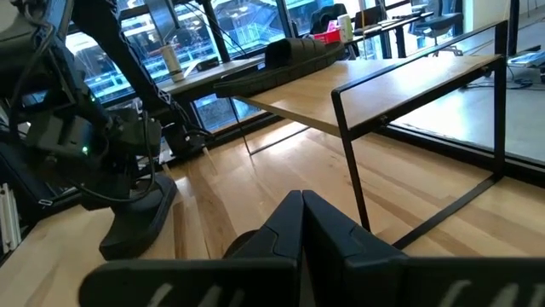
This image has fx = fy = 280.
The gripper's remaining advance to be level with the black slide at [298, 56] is 40.7 centimetres.
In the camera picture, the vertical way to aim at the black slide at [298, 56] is up.
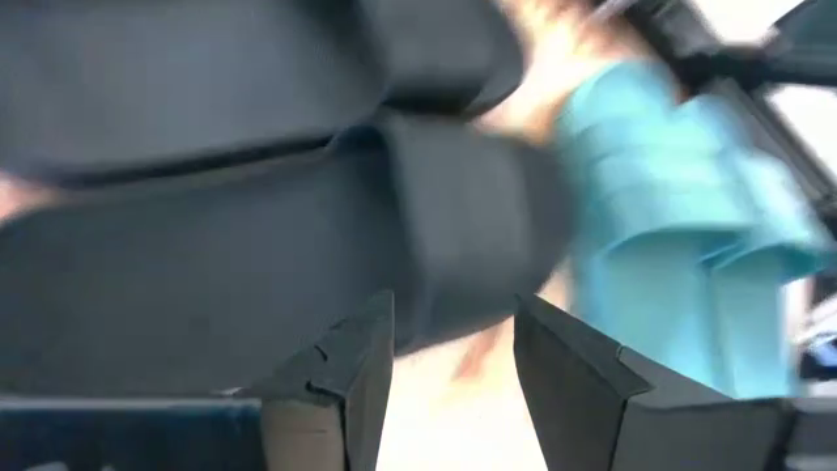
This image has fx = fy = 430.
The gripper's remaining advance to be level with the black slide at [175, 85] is 8.2 centimetres.
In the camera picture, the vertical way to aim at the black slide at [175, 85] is up.
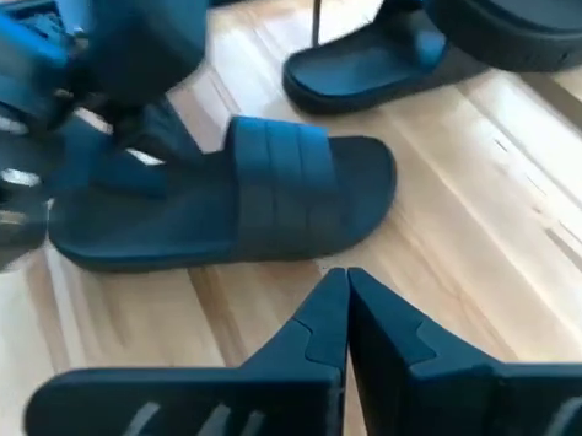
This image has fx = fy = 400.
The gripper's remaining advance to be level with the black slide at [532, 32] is 9.2 centimetres.
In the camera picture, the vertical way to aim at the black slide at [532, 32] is up.
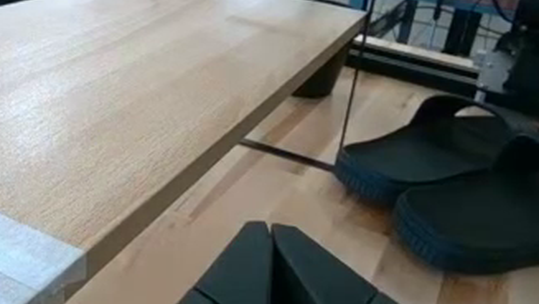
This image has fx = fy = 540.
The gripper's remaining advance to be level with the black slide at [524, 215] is 28.0 centimetres.
